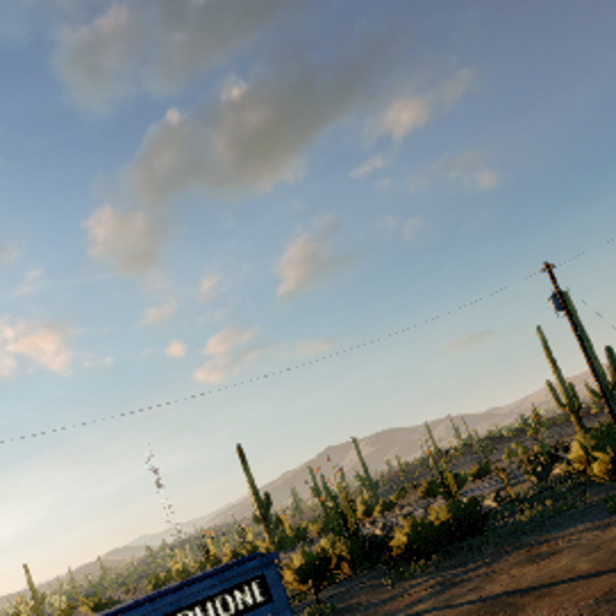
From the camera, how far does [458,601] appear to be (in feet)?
47.8

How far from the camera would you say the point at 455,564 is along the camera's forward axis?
19.9 m

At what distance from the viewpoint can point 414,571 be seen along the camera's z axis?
20772mm

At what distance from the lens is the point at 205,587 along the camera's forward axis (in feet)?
11.8

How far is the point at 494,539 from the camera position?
20.5 metres

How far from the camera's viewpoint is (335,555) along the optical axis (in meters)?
28.2

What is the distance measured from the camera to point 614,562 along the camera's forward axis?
12574 mm

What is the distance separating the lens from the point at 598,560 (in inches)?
518

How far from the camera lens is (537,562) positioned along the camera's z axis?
1531 cm
